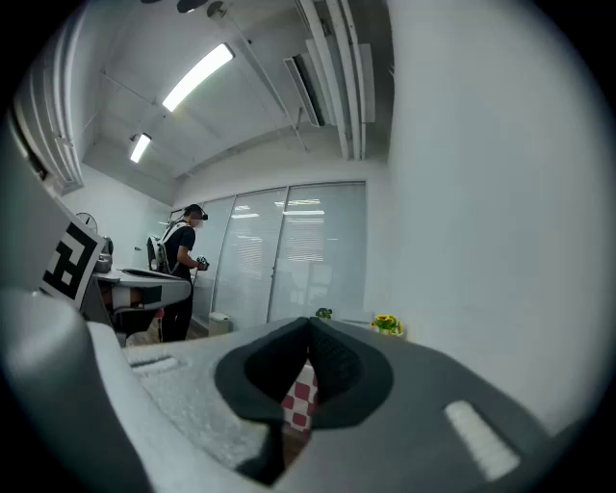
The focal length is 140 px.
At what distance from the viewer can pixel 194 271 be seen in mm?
2338

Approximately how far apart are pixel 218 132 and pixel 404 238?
3373 millimetres

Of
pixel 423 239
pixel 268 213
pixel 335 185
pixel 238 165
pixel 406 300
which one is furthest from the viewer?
pixel 238 165

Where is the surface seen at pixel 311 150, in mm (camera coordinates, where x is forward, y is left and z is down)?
(2095, -41, -1550)

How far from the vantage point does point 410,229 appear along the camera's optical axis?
89.1cm

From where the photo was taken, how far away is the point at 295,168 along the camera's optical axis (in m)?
2.09

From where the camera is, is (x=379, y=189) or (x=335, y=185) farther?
(x=335, y=185)

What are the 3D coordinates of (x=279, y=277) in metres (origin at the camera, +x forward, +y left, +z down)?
(1.765, 0.363, 0.383)

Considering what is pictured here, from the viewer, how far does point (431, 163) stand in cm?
53.1

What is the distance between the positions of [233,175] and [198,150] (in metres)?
1.18

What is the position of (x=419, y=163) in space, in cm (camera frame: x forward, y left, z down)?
(68.2, -66.4, -50.5)

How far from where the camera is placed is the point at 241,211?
2.27 meters

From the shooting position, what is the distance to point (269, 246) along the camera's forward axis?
1.91 meters

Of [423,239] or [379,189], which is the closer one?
[423,239]

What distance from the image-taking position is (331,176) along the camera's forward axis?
1.85 m

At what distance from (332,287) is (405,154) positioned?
141.1cm

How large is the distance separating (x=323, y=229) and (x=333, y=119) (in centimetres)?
132.8

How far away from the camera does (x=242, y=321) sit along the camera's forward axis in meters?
1.78

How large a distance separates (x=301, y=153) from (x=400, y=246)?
204.4 cm

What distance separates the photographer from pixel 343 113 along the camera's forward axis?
3.995 ft

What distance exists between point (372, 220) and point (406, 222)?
0.57 metres

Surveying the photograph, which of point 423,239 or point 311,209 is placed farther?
point 311,209

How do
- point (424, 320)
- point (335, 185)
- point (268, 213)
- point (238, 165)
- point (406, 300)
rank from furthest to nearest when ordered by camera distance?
point (238, 165)
point (268, 213)
point (335, 185)
point (406, 300)
point (424, 320)
